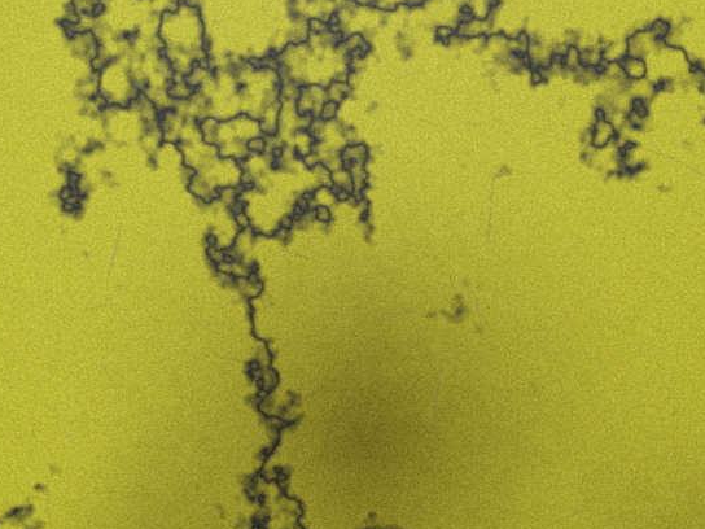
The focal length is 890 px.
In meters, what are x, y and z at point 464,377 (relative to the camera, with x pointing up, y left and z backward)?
(-0.028, -0.028, -0.223)

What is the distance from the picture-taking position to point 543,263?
217 mm

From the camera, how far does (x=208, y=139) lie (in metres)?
0.210

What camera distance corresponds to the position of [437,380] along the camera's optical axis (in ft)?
0.731

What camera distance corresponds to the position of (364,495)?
0.229 metres

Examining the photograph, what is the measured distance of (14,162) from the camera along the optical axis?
211mm

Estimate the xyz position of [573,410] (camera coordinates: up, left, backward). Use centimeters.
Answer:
(-3.7, -5.6, -22.5)

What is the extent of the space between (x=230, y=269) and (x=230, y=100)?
4.0 centimetres

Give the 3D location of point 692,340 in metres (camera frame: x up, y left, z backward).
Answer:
(-0.019, -0.085, -0.221)

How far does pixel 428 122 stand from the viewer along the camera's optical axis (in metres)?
0.210

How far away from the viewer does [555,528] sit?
0.231 meters

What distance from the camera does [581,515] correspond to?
0.230 m

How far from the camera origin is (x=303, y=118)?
21.0 centimetres
